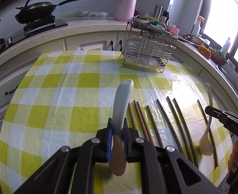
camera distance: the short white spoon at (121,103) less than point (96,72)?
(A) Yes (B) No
(A) Yes
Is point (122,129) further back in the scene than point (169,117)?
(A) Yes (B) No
(B) No
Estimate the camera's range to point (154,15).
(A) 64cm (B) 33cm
(A) 64cm
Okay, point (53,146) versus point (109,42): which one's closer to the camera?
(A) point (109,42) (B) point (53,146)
(B) point (53,146)
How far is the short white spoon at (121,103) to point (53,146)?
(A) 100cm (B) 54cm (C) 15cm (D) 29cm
(C) 15cm
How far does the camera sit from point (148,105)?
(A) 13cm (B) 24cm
(B) 24cm
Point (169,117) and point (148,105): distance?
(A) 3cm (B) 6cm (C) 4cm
(B) 6cm
